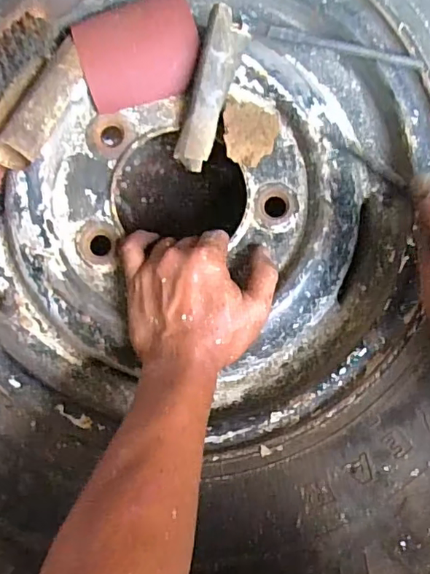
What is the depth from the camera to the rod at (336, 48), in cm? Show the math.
Edges: (266, 31), (424, 65)
True span across the line of sight ~ 13.7 cm
Apparent span = sqrt((424 - 266)**2 + (65 - 31)**2) = 162 px
Focal length ~ 520 px
Distance from the camera = focal length * true span / apparent span = 520 * 13.7 / 162 = 44.0 cm
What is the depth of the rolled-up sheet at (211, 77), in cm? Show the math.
Edges: (231, 8), (187, 170)
True span across the line of sight ~ 14.0 cm
Apparent span = sqrt((231 - 187)**2 + (170 - 8)**2) = 168 px
Distance from the camera = focal length * true span / apparent span = 520 * 14.0 / 168 = 43.3 cm
